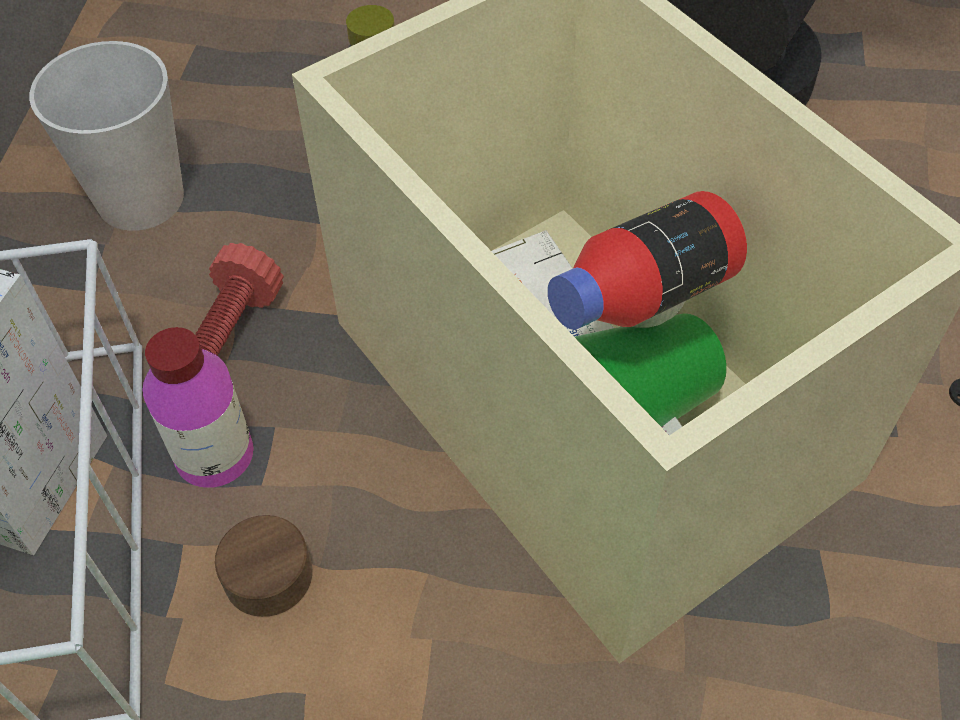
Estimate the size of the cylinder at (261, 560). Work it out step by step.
True size ~ 5.8 cm
Edges: (244, 520), (284, 611)
Apparent size = sqrt((284 - 244)**2 + (611 - 520)**2) = 99 px
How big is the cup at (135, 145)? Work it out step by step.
True size ~ 12.9 cm
Edges: (74, 49), (176, 209)
Apparent size = sqrt((176 - 74)**2 + (209 - 49)**2) = 190 px
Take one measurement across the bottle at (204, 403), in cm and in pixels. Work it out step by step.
True size ~ 4.8 cm
Edges: (154, 421), (235, 392)
Apparent size = sqrt((235 - 154)**2 + (421 - 392)**2) = 86 px
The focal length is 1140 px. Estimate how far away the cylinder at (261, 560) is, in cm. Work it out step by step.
Distance from the camera = focal length * true size / apparent size = 1140 * 5.8 / 99 = 66.8 cm
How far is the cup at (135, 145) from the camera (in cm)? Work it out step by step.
Distance from the camera = focal length * true size / apparent size = 1140 * 12.9 / 190 = 77.4 cm
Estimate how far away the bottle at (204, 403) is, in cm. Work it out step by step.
Distance from the camera = focal length * true size / apparent size = 1140 * 4.8 / 86 = 63.6 cm
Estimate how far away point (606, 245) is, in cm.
59.4
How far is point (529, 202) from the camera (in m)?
0.804
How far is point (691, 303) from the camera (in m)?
0.753
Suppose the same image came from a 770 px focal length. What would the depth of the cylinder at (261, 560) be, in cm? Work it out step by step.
Distance from the camera = focal length * true size / apparent size = 770 * 5.8 / 99 = 45.1 cm
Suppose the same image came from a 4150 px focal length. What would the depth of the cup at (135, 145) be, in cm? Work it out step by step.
Distance from the camera = focal length * true size / apparent size = 4150 * 12.9 / 190 = 281.8 cm
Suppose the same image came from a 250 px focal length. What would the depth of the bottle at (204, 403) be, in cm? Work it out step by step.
Distance from the camera = focal length * true size / apparent size = 250 * 4.8 / 86 = 14.0 cm
